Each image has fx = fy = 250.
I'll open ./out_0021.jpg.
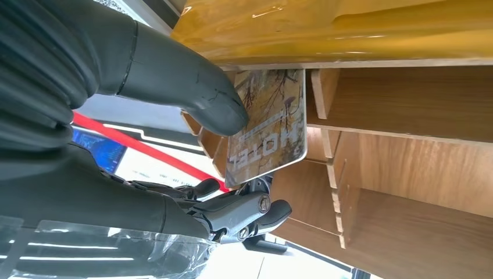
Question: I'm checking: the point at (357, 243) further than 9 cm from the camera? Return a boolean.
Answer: true

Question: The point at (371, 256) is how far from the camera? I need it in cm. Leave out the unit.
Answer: 21.5

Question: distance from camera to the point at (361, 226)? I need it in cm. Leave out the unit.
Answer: 22.8

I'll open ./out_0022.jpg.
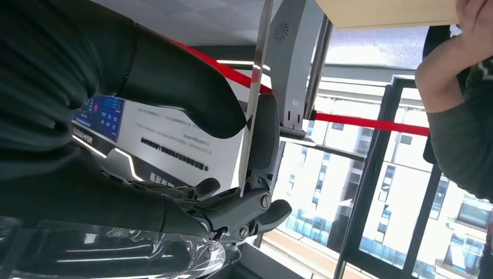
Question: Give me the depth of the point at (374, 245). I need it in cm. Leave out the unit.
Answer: 306.8

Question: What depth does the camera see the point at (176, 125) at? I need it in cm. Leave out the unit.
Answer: 388.2

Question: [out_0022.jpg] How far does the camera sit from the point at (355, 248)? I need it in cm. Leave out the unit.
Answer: 314.7

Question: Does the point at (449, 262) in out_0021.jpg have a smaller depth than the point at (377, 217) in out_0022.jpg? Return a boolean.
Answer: true

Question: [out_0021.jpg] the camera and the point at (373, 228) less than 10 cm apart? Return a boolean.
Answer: false

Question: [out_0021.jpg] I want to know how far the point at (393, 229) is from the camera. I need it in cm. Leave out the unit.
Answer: 21.6

